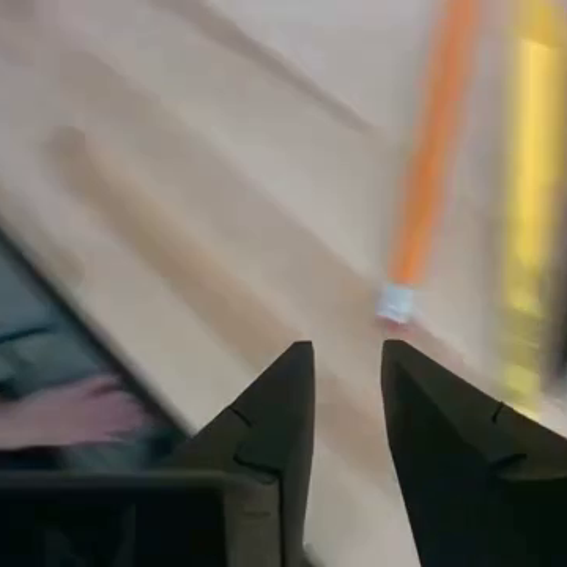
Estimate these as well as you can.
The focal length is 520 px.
side-to-side offset of the orange pencil at (435,150) from fingertips
Answer in a sentence. For the fingers to line up with the orange pencil at (435,150), the hand should shift 3.0 cm right.
Up or down, and how much, to bring the fingers in line with the orange pencil at (435,150) in the wrist camera picture? Answer in a sentence. Aligning the fingers with the orange pencil at (435,150), as seen in the wrist camera, takes a vertical move of 3.7 cm up.
